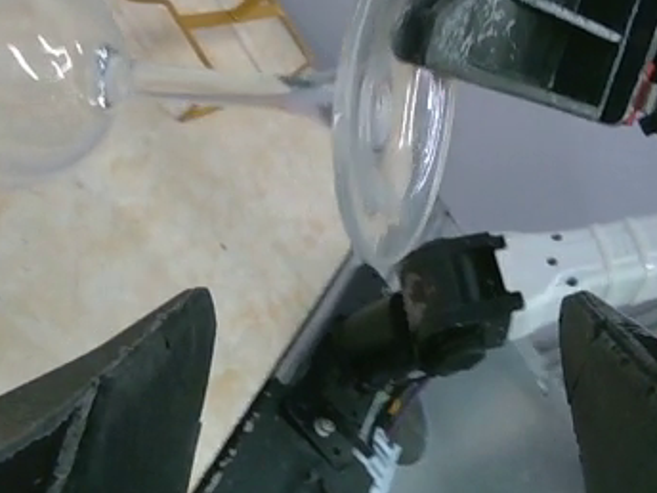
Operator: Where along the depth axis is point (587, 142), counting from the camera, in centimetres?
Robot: I'd say 76.9 cm.
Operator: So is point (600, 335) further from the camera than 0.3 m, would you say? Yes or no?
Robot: no
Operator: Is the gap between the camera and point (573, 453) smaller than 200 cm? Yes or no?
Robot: yes
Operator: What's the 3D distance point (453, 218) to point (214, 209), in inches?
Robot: About 14.9 in.
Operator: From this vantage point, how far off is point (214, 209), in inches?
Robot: 22.0 in.
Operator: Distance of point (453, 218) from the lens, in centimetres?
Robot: 86.1 cm, roughly.
